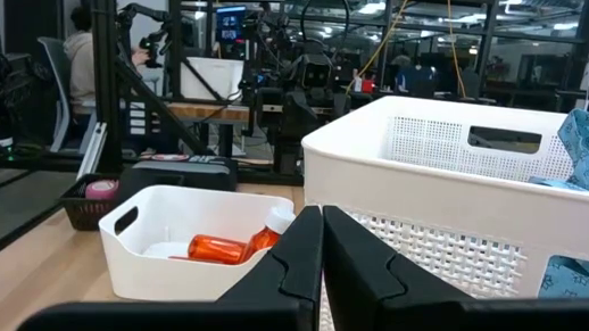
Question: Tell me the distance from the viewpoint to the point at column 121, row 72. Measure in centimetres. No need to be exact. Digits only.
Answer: 72

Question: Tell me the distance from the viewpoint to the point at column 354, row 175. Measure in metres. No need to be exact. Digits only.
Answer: 0.17

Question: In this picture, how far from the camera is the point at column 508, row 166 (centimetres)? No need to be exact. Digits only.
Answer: 45

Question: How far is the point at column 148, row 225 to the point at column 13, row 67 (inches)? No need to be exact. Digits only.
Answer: 22

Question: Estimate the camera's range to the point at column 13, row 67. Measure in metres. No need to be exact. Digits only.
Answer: 0.75

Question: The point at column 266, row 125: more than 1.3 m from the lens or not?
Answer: no

